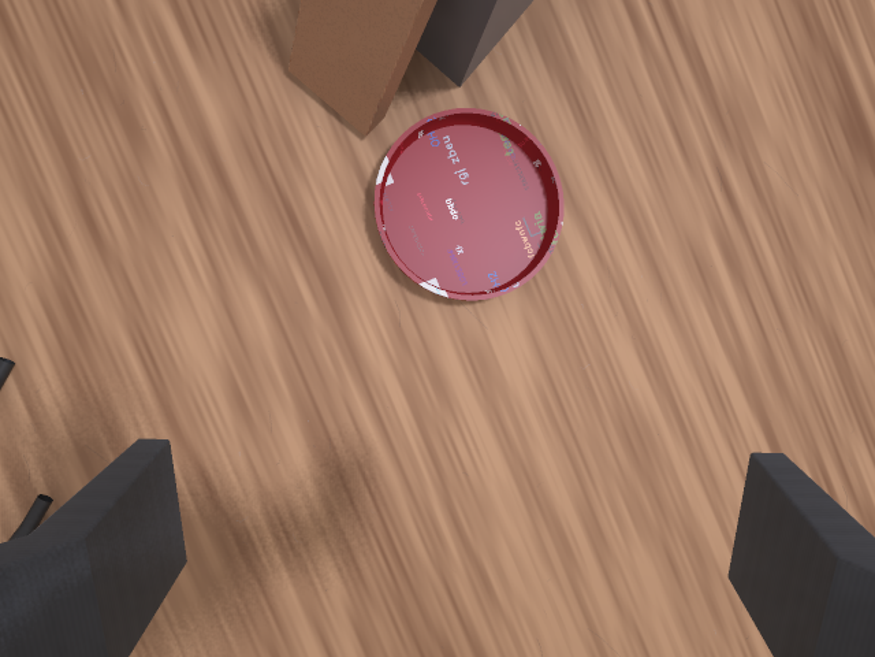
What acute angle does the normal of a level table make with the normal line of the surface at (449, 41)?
around 90°
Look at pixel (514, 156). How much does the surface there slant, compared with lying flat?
around 0°
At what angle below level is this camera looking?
around 83°
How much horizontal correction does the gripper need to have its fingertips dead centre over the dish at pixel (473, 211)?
around 9.5 cm
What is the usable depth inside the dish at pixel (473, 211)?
around 1.1 cm
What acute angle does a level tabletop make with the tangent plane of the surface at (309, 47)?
around 71°
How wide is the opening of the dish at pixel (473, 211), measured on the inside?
around 8.3 cm
